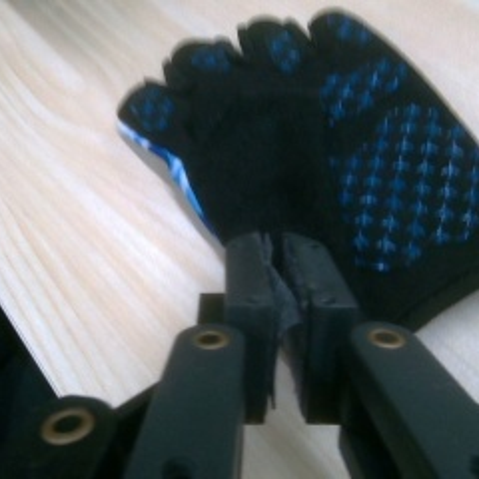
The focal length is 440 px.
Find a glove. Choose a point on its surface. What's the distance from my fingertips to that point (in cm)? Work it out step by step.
Where the fingertips would meet: pixel (264, 264), depth ≈ 11.2 cm
Glove: pixel (312, 144), depth ≈ 13.0 cm
Ahead = object depth − fingertip depth = 13.0 − 11.2 = 1.8 cm
Right of the fingertips ≈ 1.6 cm
Down from the fingertips ≈ -3.5 cm
Total distance = √(ahead² + right² + down²) = √(1.8² + 1.6² + (-3.5)²) = 4.2 cm
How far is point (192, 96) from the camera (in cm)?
14.2
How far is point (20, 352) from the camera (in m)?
0.241
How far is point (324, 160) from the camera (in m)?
0.121
